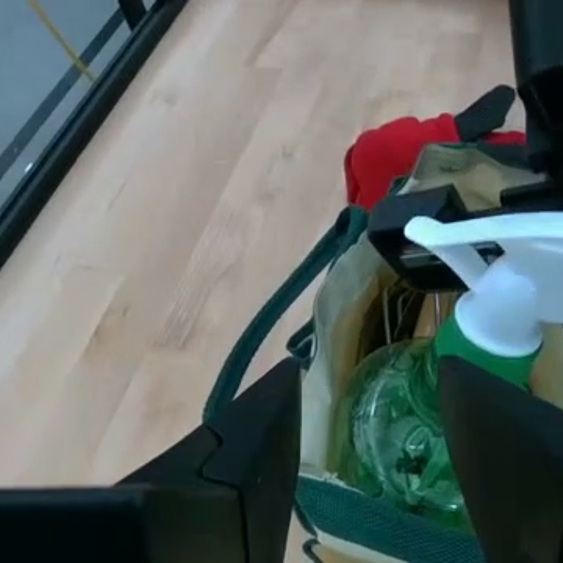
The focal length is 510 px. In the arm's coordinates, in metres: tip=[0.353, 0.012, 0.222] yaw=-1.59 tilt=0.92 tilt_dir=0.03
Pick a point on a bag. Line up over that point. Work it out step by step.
Bag: pixel (368, 530)
Where the gripper would land: (363, 478)
Offset right in the picture ≈ 0.000 m
Offset up in the picture ≈ -0.019 m
Picture right, in the arm's axes = (cos(yaw), sin(yaw)) = (cos(-1.59), sin(-1.59)) = (-0.019, -1.000)
Picture up, in the arm's axes = (-sin(yaw), cos(yaw)) = (1.000, -0.019)
Move = offset right × picture right + offset up × picture up = 0.000 × (-0.019, -1.000) + (-0.019) × (1.000, -0.019) = (-0.019, 0.000) m
New position = tip + move = (0.353, 0.012) + (-0.019, 0.000) = (0.334, 0.012) m
Length of the move = √((-0.019)² + 0.000²) = 0.019 m
Already lined up (within 0.02 m)? 0.019 < 0.02, so yes
